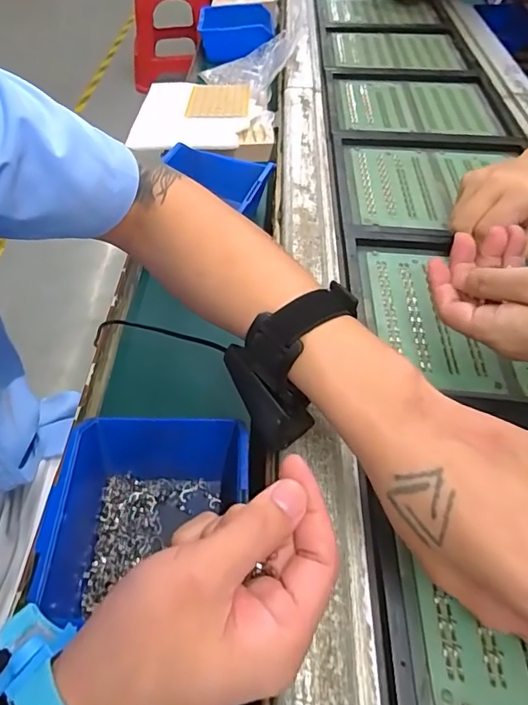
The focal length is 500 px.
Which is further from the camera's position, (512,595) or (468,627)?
(468,627)

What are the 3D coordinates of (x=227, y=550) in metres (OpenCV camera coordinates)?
(-0.018, 0.078, 0.223)

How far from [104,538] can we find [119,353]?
167 mm

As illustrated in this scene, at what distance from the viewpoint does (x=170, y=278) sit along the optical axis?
348 millimetres

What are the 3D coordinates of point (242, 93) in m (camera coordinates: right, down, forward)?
(-0.036, -0.399, 0.704)

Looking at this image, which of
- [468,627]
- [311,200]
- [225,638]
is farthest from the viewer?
[311,200]

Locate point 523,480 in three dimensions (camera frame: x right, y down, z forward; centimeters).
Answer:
(11.5, 5.3, 25.6)

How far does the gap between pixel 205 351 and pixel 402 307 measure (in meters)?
0.174

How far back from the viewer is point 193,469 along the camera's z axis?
38.8cm

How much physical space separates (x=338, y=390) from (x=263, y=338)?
5.2 cm

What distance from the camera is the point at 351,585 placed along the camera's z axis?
0.303 metres

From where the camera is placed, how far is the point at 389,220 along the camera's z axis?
490 mm

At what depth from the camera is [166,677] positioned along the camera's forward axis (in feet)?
0.680

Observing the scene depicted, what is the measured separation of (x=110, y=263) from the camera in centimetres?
140.7

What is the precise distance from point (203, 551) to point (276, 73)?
2.187ft

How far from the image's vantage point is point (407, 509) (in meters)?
0.266

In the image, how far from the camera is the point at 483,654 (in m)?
0.297

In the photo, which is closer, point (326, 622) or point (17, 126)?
point (17, 126)

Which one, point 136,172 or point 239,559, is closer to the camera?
point 239,559

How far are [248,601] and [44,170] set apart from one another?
24.0 cm

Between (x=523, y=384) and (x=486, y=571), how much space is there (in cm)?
19.0

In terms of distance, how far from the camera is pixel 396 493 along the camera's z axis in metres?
0.268

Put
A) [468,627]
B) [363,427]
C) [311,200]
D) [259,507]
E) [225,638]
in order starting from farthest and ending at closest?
1. [311,200]
2. [468,627]
3. [363,427]
4. [259,507]
5. [225,638]
